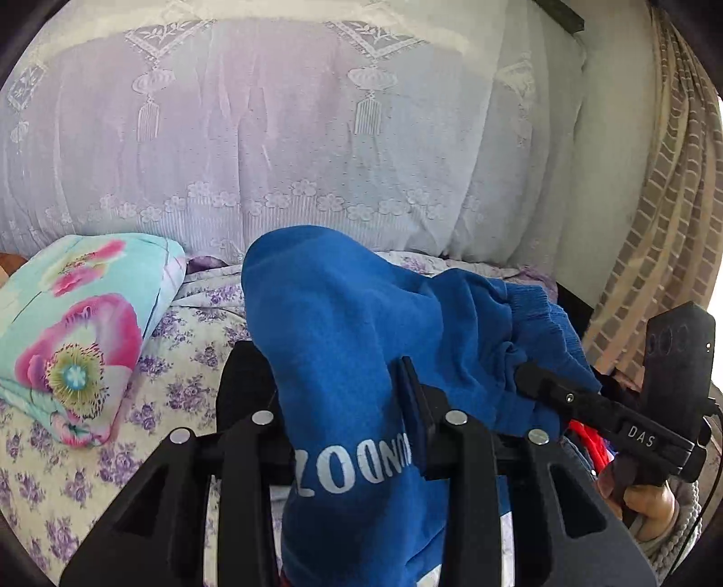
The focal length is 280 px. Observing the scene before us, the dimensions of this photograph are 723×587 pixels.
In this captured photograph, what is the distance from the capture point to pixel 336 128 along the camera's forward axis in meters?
0.46

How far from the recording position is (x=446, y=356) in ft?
0.45

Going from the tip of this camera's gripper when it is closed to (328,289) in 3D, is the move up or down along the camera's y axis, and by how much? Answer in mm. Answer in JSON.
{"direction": "up", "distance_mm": 38}

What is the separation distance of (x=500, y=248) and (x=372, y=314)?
0.69m

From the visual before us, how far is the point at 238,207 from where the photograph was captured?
1.649 feet

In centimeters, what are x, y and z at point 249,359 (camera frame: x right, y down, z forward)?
(-14.9, 8.5, 34.8)

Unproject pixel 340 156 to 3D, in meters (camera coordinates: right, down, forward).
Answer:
(-0.037, -0.270, 0.485)

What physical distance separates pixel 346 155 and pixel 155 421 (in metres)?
0.55

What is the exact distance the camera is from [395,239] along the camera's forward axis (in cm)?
58.0

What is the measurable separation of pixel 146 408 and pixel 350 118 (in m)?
0.60

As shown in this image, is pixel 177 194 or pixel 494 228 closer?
pixel 177 194

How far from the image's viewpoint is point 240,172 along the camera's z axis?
466mm

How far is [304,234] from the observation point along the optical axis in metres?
0.15

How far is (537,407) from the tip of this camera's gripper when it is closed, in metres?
0.11

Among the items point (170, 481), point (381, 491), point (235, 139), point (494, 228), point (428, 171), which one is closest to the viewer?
point (170, 481)

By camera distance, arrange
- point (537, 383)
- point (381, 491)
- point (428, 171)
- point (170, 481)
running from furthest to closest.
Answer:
point (428, 171) → point (537, 383) → point (381, 491) → point (170, 481)

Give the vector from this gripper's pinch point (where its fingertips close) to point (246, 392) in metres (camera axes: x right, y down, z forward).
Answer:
(-0.135, 0.080, 0.169)

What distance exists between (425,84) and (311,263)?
1.806 feet

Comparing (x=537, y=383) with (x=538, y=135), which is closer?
(x=537, y=383)

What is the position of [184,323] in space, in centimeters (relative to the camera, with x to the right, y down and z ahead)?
(-32.2, 5.0, 43.7)

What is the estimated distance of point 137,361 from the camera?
0.31m

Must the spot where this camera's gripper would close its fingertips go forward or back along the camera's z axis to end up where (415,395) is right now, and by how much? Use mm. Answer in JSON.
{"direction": "back", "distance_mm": 42}

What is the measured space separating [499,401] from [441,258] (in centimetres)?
55.1

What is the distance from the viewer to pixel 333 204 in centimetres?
52.4

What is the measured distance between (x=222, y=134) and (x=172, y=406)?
0.48m

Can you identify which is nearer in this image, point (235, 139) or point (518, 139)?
point (235, 139)

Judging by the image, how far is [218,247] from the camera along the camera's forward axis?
0.54 metres
